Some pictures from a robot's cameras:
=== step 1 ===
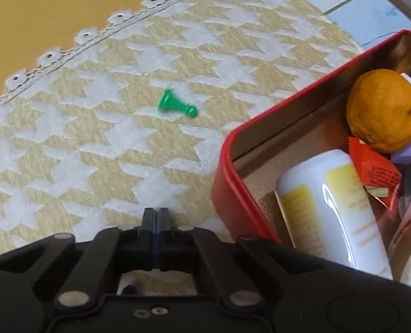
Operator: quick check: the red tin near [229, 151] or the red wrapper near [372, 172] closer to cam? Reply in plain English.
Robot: Pretty sure it's the red tin.
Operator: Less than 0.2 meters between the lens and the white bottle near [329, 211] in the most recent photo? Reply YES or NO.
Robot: YES.
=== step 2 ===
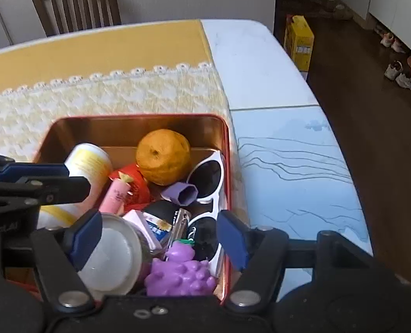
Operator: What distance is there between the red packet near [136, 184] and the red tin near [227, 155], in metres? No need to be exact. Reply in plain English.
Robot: roughly 0.09 meters
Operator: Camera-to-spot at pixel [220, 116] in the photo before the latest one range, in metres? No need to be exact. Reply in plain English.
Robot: 0.19 meters, roughly.
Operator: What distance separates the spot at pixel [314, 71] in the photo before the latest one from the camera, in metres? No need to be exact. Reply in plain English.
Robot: Somewhere near 0.21 meters.
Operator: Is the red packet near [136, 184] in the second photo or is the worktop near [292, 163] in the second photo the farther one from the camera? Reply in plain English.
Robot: I'd go with the worktop.
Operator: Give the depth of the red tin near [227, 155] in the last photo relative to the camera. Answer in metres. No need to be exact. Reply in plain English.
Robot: 0.25 meters or so.
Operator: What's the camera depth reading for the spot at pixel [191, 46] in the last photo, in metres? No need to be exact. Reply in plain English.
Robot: Roughly 0.47 meters.
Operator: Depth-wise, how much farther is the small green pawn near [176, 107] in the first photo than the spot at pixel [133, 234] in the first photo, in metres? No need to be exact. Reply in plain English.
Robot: Close to 0.09 meters.
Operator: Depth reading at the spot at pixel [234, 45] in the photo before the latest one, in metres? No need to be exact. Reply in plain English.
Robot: 0.22 meters from the camera.
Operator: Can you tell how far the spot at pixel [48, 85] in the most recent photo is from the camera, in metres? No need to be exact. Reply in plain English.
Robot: 0.42 meters, roughly.
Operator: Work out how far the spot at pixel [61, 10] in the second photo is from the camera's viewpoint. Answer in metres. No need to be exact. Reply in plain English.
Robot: I'd say 1.03 meters.
